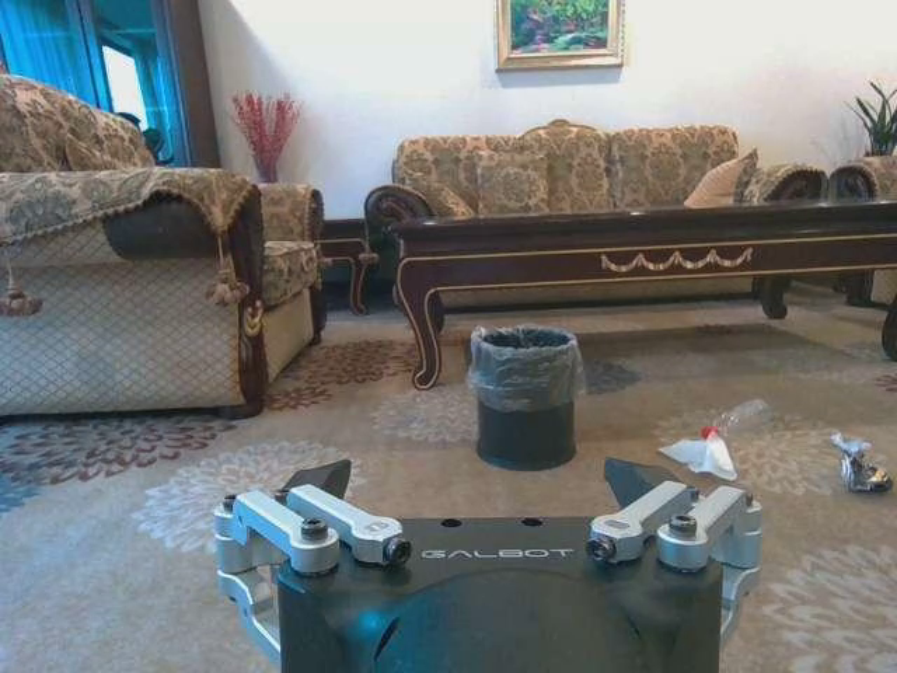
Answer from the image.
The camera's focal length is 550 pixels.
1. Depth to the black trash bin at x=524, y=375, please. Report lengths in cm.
112.6 cm
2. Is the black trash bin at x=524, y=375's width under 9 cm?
no
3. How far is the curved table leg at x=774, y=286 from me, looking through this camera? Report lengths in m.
2.352 m
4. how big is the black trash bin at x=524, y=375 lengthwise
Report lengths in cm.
32.3 cm
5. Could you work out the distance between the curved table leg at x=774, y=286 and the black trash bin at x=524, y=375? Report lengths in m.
1.769 m
